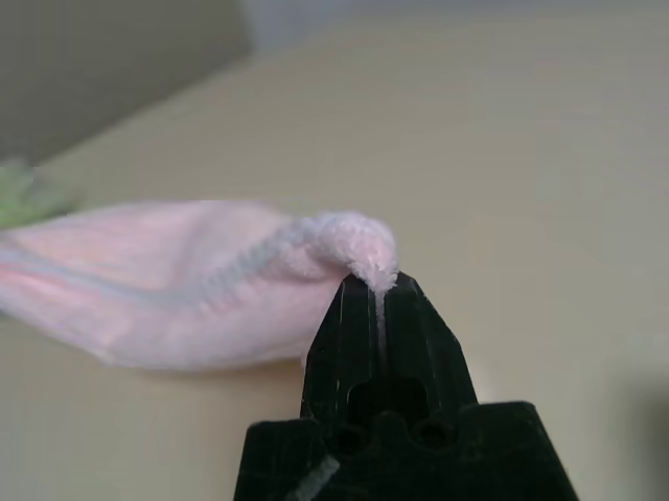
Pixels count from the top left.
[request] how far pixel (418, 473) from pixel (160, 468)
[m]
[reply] approximately 0.207 m
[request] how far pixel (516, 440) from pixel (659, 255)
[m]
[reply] approximately 0.357 m
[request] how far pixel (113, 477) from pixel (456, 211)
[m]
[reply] approximately 0.332 m
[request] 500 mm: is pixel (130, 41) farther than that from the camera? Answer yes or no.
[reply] yes
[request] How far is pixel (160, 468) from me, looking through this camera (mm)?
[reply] approximately 219 mm
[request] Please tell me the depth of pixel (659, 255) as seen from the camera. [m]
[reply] approximately 0.328 m
